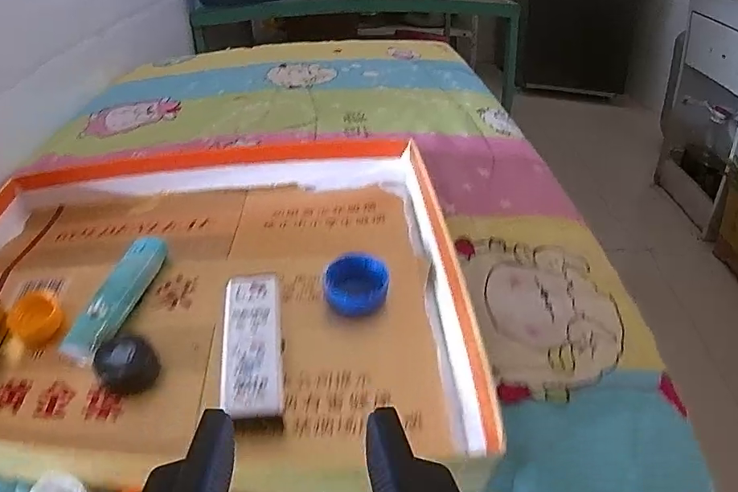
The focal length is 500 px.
the blue cap depth (from camera) (cm) ... 24.6
true width of the blue cap (cm) ... 3.2
